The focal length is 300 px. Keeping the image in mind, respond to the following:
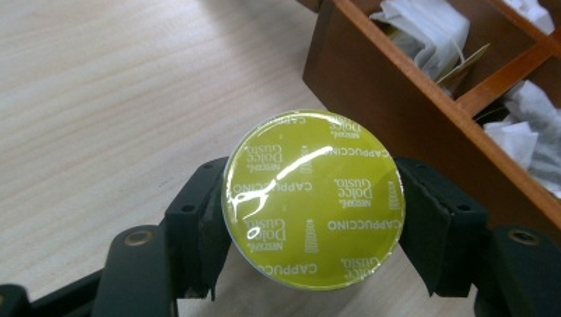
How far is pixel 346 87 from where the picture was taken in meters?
0.134

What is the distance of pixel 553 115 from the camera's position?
0.112 metres

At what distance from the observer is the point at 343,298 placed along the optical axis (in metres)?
0.118

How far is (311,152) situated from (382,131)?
0.062m

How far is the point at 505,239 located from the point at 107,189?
0.133m

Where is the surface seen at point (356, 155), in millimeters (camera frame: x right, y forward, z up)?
(20, 80, 1)

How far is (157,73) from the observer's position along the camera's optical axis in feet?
0.497

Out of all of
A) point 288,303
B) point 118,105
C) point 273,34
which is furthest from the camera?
point 273,34

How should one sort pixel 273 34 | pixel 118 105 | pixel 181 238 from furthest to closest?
pixel 273 34, pixel 118 105, pixel 181 238

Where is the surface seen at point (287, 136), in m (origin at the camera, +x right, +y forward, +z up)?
(0.002, 0.080, 0.006)

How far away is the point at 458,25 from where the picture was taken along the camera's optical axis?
129 mm

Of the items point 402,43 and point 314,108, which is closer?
point 402,43

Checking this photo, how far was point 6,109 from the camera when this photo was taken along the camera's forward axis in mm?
133

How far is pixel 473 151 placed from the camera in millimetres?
96

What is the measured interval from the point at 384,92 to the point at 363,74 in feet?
0.038

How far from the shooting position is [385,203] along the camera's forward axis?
0.258ft

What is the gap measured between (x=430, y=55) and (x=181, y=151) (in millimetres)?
111

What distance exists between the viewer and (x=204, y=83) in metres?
0.153

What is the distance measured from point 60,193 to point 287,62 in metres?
0.122

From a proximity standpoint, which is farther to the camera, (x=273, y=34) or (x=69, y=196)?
(x=273, y=34)

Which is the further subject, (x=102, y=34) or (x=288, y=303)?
(x=102, y=34)

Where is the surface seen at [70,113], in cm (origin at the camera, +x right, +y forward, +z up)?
(-9.5, 13.6, 2.0)

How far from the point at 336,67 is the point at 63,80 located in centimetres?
12.8
